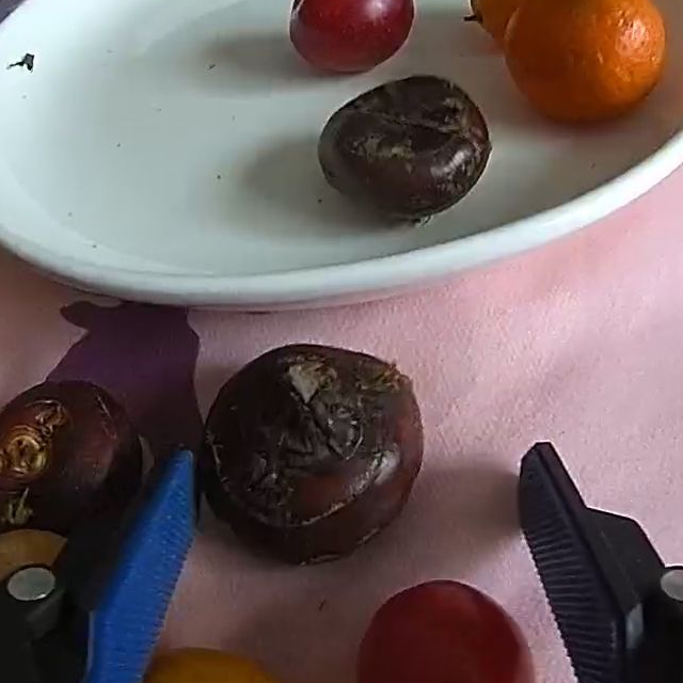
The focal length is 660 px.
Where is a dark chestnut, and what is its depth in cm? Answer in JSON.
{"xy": [313, 437], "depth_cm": 11.1}
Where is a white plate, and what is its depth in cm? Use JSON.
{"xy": [146, 161], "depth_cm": 19.2}
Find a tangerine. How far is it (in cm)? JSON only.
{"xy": [585, 42], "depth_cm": 15.4}
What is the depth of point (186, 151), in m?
0.192
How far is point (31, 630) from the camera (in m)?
0.064
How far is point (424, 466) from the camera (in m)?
0.132
